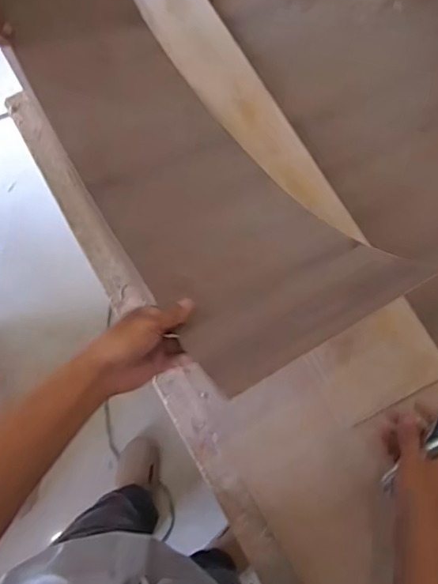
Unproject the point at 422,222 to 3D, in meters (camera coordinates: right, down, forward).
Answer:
(0.326, -0.112, 0.758)

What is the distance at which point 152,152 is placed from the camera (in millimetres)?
743

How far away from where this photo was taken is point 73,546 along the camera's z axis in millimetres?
560

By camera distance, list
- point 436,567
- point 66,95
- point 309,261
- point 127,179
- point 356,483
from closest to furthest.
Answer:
point 436,567, point 309,261, point 356,483, point 127,179, point 66,95

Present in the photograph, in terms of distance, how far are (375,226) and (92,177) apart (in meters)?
0.448

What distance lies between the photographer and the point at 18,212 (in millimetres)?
1624

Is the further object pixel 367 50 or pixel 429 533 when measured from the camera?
pixel 367 50

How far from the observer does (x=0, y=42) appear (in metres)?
0.807

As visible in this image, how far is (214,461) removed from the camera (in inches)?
25.65

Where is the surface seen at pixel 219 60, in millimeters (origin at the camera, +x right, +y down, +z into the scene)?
(1, -406, 836)

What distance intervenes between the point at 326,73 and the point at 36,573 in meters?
0.842

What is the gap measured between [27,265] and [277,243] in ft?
4.170

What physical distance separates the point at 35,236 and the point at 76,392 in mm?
1327

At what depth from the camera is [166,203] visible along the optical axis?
0.658 metres

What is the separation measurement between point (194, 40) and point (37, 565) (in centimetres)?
81.0

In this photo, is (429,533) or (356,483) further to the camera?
(356,483)

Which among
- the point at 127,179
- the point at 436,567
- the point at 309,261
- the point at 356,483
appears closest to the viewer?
the point at 436,567

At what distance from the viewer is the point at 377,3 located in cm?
85.1

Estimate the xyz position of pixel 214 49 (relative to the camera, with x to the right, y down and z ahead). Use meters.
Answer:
(-0.007, -0.428, 0.841)

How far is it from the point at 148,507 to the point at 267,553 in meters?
0.584

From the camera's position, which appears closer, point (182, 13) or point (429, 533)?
point (429, 533)

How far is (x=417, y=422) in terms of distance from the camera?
0.526 metres

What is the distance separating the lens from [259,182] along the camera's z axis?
0.678 meters
